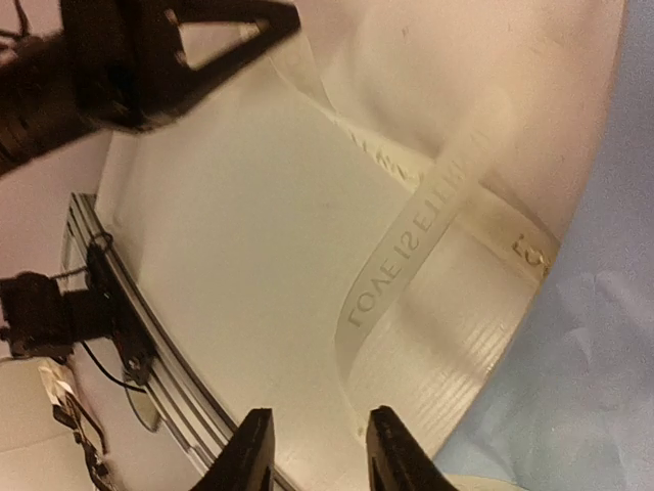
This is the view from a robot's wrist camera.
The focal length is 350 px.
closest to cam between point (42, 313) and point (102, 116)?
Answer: Point (102, 116)
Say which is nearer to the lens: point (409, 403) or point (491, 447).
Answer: Point (491, 447)
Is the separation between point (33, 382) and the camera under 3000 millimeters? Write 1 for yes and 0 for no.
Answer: 1
